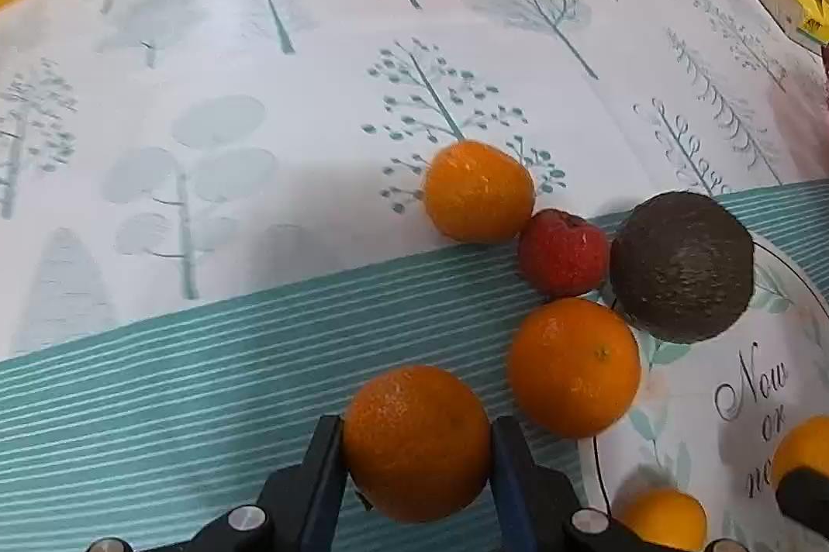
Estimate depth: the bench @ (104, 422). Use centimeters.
14.5
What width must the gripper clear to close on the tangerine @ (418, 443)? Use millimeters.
35
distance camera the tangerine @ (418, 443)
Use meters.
0.106
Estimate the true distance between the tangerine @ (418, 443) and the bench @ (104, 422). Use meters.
0.121
